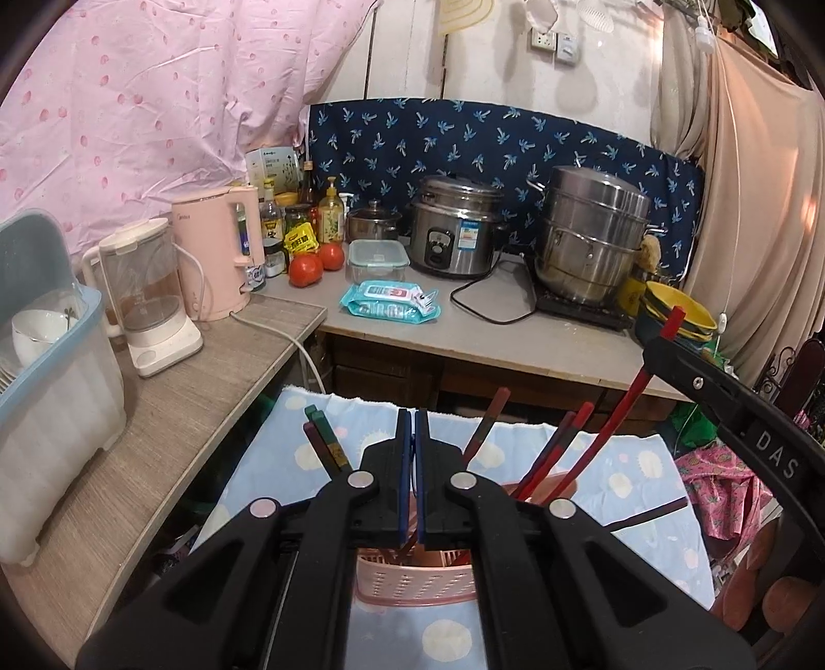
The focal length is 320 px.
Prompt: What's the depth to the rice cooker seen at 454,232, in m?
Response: 0.765 meters

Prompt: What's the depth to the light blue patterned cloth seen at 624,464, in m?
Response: 0.396 meters

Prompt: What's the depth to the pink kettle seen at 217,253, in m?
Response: 0.487 meters

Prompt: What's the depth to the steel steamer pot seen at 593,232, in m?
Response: 0.613 meters

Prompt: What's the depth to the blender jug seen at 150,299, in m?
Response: 0.388 meters

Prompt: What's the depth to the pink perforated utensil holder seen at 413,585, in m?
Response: 0.189 meters

